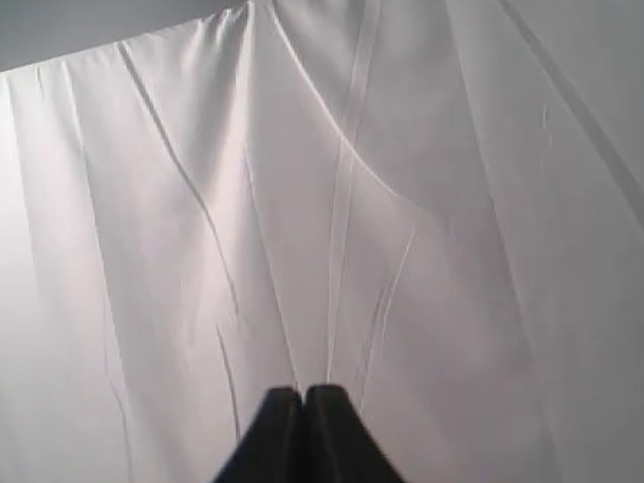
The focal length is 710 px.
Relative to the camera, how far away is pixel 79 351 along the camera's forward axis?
996mm

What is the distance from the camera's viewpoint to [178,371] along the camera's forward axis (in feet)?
3.087

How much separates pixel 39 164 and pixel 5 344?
10.65 inches

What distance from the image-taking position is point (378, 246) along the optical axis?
2.883 feet

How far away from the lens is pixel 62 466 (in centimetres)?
99.3

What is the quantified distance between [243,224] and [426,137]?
264 mm

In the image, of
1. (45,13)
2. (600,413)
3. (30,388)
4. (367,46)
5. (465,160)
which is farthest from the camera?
(45,13)

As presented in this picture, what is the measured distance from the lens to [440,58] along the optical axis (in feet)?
2.965

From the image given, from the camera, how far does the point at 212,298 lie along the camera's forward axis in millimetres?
940

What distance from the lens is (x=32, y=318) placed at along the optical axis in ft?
3.366

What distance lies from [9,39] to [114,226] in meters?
0.627

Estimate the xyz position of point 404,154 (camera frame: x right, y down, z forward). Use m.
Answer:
(0.104, -0.109, 0.894)

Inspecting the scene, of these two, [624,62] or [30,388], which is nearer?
[624,62]

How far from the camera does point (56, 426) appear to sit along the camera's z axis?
998 millimetres

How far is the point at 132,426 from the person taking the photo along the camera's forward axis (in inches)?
37.65

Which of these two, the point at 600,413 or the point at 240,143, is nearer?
the point at 600,413

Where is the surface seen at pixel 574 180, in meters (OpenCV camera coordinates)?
(0.287, -0.070, 0.820)

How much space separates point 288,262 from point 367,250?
0.106 metres

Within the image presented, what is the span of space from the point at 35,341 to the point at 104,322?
120 mm

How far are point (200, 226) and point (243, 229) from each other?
2.60 inches

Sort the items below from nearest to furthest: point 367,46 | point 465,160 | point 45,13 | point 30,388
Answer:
point 465,160, point 367,46, point 30,388, point 45,13

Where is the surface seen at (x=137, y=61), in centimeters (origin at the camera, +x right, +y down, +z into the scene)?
(-27.0, -26.4, 103.5)

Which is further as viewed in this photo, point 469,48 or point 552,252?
point 469,48
